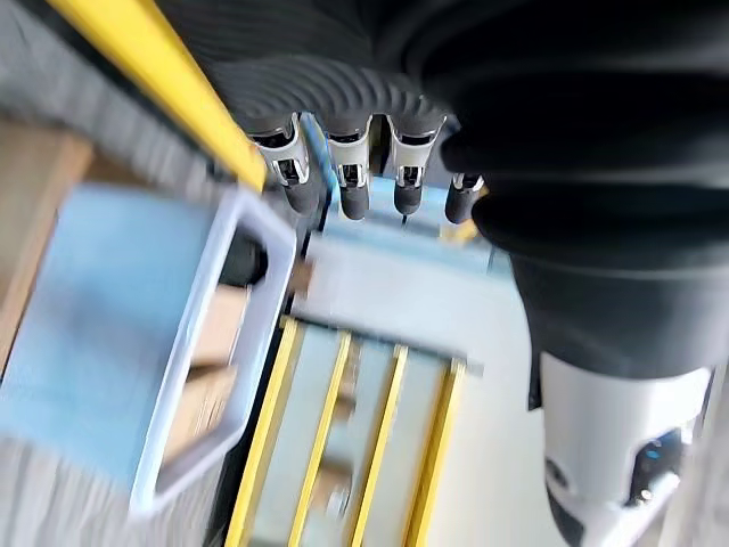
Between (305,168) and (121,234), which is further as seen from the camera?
(121,234)

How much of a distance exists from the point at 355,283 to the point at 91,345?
139.9 cm

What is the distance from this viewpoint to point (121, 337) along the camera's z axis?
475 millimetres

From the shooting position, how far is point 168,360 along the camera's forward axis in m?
0.464

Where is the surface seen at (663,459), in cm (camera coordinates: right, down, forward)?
(5.1, 2.9, 6.3)

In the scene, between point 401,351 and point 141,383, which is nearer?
point 141,383

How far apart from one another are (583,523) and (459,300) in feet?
5.916

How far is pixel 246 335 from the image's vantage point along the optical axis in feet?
2.387

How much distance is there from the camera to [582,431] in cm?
6.8

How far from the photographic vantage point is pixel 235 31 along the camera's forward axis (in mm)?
64

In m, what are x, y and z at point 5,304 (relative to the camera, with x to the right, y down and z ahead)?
(-0.483, 0.014, 0.466)

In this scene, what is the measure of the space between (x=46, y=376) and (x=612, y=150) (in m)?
0.645

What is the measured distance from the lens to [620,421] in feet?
0.209

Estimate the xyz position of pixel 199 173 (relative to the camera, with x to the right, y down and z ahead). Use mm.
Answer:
(-483, -337, 1001)

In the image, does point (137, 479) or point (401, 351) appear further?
point (401, 351)

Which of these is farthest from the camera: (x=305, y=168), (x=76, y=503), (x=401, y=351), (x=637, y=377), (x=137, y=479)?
(x=401, y=351)

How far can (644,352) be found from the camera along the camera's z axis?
0.059 meters

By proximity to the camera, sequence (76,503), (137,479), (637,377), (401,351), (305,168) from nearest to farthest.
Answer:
(637,377) → (305,168) → (137,479) → (76,503) → (401,351)

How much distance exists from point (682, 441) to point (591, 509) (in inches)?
0.88

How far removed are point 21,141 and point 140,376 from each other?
36.7 cm

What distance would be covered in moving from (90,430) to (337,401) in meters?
1.352

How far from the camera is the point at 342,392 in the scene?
175.6 cm

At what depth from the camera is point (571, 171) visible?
5.1cm
